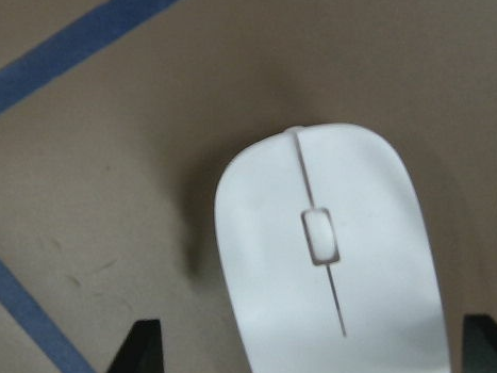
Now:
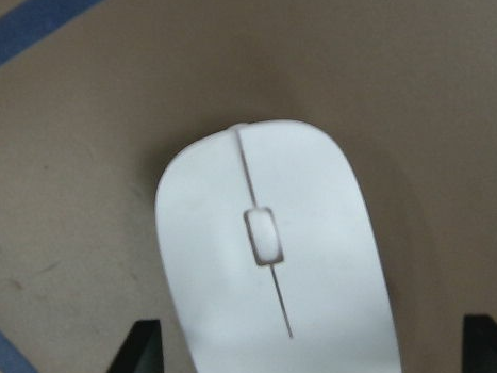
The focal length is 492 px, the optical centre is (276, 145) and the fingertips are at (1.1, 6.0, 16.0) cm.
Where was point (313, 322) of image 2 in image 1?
[366, 322]
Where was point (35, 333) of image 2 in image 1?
[90, 328]
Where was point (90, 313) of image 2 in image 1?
[144, 311]
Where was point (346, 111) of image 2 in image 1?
[399, 114]
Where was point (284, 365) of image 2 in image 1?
[336, 362]
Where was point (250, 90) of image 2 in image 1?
[306, 94]
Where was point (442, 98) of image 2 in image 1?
[493, 102]
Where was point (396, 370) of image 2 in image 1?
[445, 369]
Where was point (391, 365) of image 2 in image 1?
[439, 364]
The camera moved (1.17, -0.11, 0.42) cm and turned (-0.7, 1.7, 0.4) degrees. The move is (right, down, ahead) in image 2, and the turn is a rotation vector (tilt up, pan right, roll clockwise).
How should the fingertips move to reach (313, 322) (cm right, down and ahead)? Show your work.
Same point in image 1: (366, 322)
Lens distortion: small
Corrected for the turn = (366, 322) rotated by (0.7, -1.7, -0.4) degrees = (352, 314)
Shift in x = 352 - 313 = 39 px
Pixels from centre = 352 - 276 = 76 px
Depth = (focal length * move right - pixels from centre * move ahead) / shift = (492 * 1.17 - 76 * 0.42) / 39 = (575.64 - 31.92) / 39 = 543.72 / 39 = 13.9 cm
Right of the camera = (x - centre x) * depth / focal length = (313 - 276) * 13.9 / 492 = 1.0 cm
Down from the camera = (y - centre y) * depth / focal length = (322 - 145) * 13.9 / 492 = 5.0 cm
Offset = (right, down, depth) - fingertips = (1.0, 5.0, 13.9) - (1.1, 6.0, 16.0) = (-0.1, -1.0, -2.1) cm
Between the fingers? maybe
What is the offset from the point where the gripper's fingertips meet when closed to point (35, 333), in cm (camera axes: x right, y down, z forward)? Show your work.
Same point in image 1: (90, 328)
Lens distortion: small
Corrected for the turn = (90, 328) rotated by (0.7, -1.7, -0.4) degrees = (75, 325)
Shift in x = 75 - 35 = 40 px
Pixels from centre = 75 - 276 = -201 px
Depth = (focal length * move right - pixels from centre * move ahead) / shift = (492 * 1.17 - (-201) * 0.42) / 40 = (575.64 - (-84.42)) / 40 = 660.06 / 40 = 16.5 cm
Right of the camera = (x - centre x) * depth / focal length = (35 - 276) * 16.5 / 492 = -8.1 cm
Down from the camera = (y - centre y) * depth / focal length = (333 - 145) * 16.5 / 492 = 6.3 cm
Offset = (right, down, depth) - fingertips = (-8.1, 6.3, 16.5) - (1.1, 6.0, 16.0) = (-9.2, 0.3, 0.5) cm
Between the fingers? no
